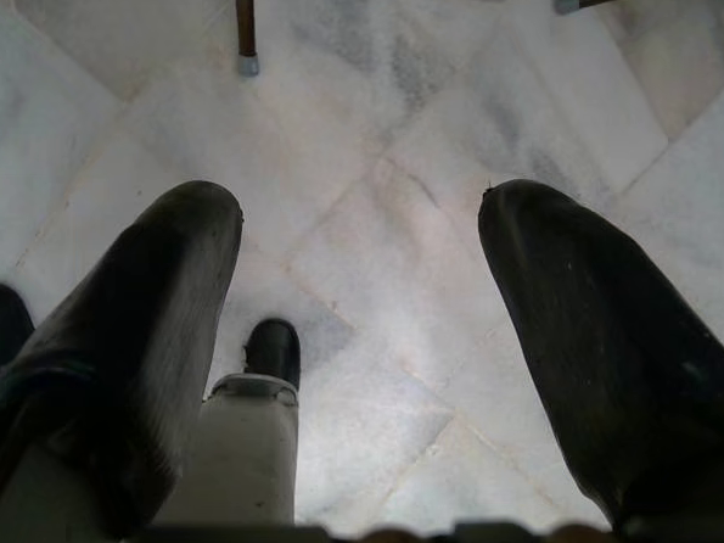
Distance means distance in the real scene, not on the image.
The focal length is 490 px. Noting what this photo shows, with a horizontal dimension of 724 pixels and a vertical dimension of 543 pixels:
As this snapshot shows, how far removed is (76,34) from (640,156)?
2.498ft

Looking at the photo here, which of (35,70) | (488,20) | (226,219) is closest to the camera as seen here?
(226,219)

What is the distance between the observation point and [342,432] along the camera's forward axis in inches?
26.04

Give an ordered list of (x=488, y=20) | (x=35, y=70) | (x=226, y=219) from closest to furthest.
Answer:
(x=226, y=219), (x=35, y=70), (x=488, y=20)

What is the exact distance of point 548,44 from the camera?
663 mm

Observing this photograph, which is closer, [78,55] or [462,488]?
[78,55]

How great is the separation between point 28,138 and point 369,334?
49.0 centimetres

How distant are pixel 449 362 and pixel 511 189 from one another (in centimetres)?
60.0

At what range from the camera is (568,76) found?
670 mm

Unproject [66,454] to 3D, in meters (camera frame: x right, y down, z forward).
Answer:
(-0.038, 0.024, 0.063)

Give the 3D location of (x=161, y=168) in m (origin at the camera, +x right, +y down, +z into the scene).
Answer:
(-0.253, -0.130, 0.614)

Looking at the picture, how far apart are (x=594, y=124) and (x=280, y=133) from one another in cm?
43.3

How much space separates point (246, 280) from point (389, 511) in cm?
37.1

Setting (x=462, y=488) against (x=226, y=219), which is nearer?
(x=226, y=219)

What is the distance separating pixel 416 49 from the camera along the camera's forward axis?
641 millimetres

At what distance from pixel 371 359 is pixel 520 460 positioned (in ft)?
0.841

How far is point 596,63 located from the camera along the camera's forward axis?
2.213 ft

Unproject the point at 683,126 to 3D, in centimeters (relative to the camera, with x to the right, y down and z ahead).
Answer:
(45.9, -20.8, 69.8)

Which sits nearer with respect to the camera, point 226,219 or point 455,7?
point 226,219

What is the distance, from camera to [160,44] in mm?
600

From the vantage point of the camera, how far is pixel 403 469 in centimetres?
67.3

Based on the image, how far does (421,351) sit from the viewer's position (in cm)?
66.7

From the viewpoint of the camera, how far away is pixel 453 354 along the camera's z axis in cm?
67.2
